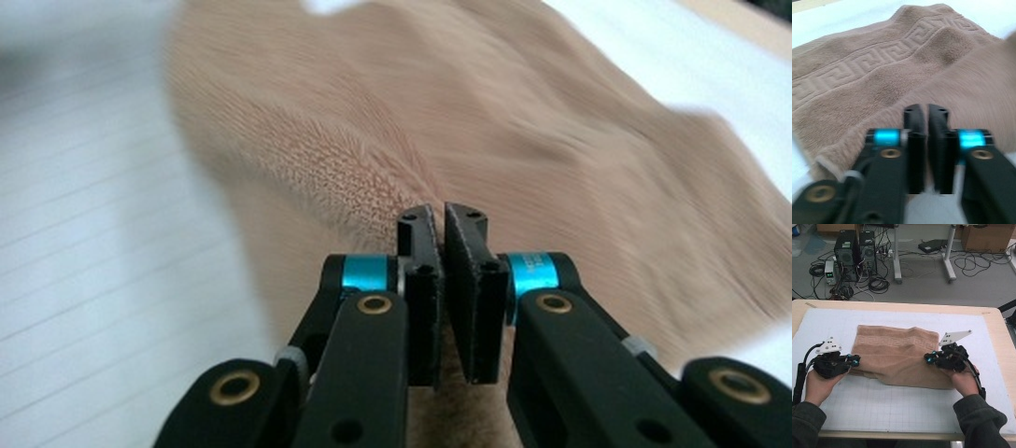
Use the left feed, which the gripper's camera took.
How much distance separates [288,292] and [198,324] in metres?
0.044

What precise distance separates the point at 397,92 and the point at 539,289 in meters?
0.212

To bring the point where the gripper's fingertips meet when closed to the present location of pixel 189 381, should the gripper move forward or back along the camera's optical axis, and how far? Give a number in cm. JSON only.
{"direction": "forward", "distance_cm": 6.3}

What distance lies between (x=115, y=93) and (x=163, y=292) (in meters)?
0.174

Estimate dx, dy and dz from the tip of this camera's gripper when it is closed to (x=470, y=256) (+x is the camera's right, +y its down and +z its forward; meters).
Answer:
(0.008, 0.001, -0.022)

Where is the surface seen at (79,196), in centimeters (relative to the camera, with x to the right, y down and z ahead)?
(-18.5, -1.6, 23.6)

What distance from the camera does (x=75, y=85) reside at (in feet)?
0.966

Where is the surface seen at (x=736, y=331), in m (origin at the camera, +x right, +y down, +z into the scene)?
(0.150, 0.047, 0.177)

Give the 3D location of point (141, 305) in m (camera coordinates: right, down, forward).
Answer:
(-0.124, 0.040, 0.197)

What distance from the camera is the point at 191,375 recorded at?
0.177 metres

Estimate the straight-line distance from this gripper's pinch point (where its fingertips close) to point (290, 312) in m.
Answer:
0.102

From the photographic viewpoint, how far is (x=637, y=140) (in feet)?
0.765

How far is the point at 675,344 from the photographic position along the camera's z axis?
175 mm

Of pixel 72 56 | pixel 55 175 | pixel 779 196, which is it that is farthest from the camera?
pixel 72 56

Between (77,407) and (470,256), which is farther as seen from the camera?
(77,407)

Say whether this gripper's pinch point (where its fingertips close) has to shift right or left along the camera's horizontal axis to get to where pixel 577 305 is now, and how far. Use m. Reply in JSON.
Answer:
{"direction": "right", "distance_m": 0.023}

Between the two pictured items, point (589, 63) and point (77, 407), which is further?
point (589, 63)

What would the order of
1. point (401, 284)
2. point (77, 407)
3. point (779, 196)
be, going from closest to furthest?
point (401, 284) → point (77, 407) → point (779, 196)

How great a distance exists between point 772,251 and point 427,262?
20.7cm

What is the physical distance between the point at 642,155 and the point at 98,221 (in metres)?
0.307

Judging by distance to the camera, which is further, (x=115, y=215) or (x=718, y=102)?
(x=718, y=102)

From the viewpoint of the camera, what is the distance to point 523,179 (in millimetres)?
218

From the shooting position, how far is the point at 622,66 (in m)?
0.275

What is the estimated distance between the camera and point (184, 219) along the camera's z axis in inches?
8.78

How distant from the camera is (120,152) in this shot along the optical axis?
25.4cm

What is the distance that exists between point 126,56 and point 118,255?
18.5 cm

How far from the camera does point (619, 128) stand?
24.1 centimetres
